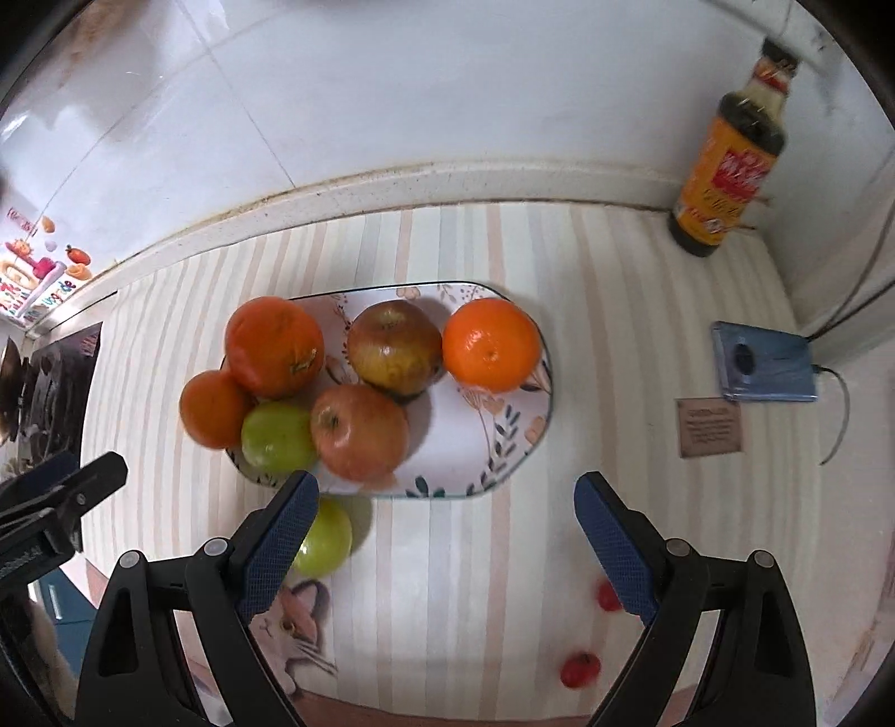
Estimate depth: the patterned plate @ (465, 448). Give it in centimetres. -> 24.1 cm
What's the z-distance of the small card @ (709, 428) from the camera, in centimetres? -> 22.6 cm
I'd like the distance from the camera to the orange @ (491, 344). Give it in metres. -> 0.205 m
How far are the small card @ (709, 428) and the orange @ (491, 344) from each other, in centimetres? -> 20.3 cm
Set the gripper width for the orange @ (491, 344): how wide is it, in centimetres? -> 6.3 cm
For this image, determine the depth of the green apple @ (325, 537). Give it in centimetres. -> 20.1 cm
